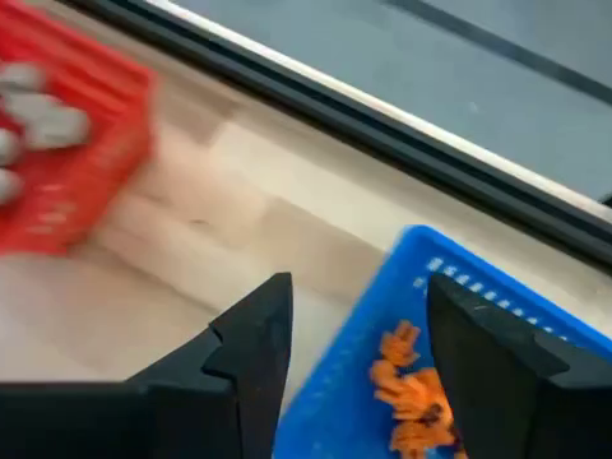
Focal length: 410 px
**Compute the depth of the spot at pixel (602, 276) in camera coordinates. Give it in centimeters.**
23.3 cm

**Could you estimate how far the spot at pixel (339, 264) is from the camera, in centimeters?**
23.9 cm

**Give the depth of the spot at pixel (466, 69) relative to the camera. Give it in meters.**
1.067 m

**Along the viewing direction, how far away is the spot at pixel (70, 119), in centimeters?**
25.1 cm

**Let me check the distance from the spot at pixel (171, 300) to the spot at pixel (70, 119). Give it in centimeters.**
12.3 cm

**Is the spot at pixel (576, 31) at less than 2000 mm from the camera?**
yes

